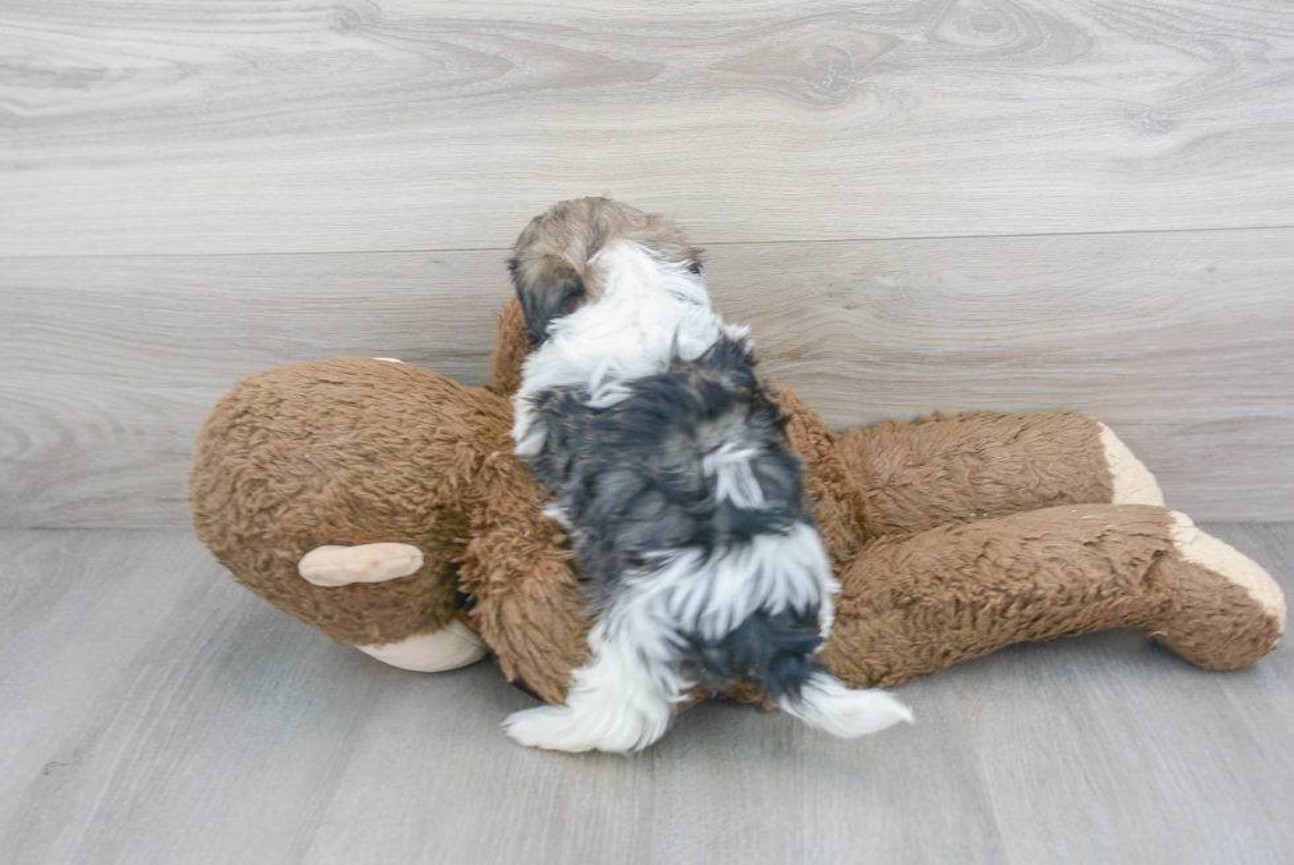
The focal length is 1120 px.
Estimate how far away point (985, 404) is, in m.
0.80
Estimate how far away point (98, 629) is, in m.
0.79
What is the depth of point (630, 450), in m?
0.60
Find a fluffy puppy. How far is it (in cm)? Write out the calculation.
Position in the image: (667, 487)
Endpoints: (584, 198), (722, 686)
Size in pixels = √((722 − 584)² + (686 − 198)²) = 507 px
Real size ≈ 27.4 cm
Depth = focal length × real size ÷ size in pixels = 1120 × 27.4 ÷ 507 = 60.5 cm
